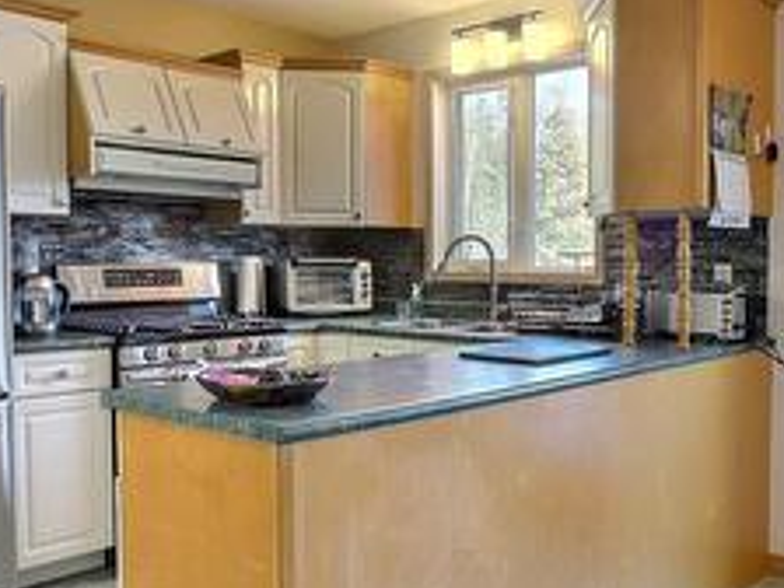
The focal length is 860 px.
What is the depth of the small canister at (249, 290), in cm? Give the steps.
Endpoints: (248, 255), (250, 318)
Real size ≈ 31.8 cm
Size in the image = √((250 - 248)² + (318 - 255)²) = 63 px
Distance from the camera = focal length × real size / size in the image = 860 × 31.8 / 63 = 434.1 cm
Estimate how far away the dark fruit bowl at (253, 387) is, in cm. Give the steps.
Endpoints: (194, 380), (328, 380)
Real size ≈ 27.4 cm
Size in the image = 328 - 194 = 134 px
Distance from the camera = focal length × real size / size in the image = 860 × 27.4 / 134 = 175.9 cm
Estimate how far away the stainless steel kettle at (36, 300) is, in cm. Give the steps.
Endpoints: (39, 272), (39, 336)
Real size ≈ 26.1 cm
Size in the image = 336 - 272 = 64 px
Distance from the camera = focal length × real size / size in the image = 860 × 26.1 / 64 = 350.7 cm
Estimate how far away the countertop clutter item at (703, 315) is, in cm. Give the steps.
Endpoints: (643, 316), (747, 316)
Real size ≈ 38.7 cm
Size in the image = 747 - 643 = 104 px
Distance from the camera = focal length × real size / size in the image = 860 × 38.7 / 104 = 320.0 cm
